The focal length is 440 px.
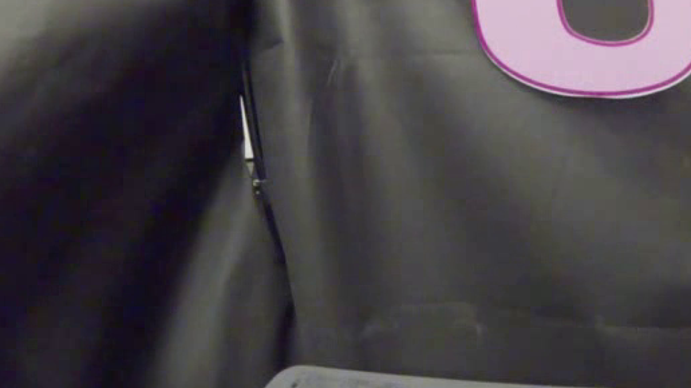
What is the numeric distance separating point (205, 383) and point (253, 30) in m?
0.482

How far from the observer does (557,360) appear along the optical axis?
0.470 metres

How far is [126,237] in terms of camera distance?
0.402m

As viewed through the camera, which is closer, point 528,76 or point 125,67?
point 125,67

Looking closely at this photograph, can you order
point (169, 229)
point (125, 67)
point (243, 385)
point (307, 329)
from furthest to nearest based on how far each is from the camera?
point (307, 329) > point (243, 385) > point (169, 229) > point (125, 67)

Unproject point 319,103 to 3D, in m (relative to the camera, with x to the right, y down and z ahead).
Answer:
(-0.033, -0.120, 0.500)

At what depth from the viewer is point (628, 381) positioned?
1.403ft

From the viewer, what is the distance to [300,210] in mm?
539

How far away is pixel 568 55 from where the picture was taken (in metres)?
0.388

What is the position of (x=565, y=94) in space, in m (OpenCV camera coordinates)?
(0.219, -0.125, 0.402)

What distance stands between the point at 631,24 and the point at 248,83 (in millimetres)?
431

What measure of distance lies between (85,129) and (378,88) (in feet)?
1.022

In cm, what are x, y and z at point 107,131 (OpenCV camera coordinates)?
(-22.5, -7.3, 36.5)

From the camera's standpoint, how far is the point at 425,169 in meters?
0.489

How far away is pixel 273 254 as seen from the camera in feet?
1.893

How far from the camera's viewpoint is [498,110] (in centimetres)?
44.0

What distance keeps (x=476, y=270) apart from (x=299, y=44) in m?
0.366

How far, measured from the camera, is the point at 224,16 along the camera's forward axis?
45.2cm

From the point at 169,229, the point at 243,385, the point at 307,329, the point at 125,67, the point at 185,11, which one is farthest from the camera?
the point at 307,329

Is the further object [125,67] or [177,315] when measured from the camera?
[177,315]

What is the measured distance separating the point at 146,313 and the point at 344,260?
255mm

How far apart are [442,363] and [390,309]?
0.112m
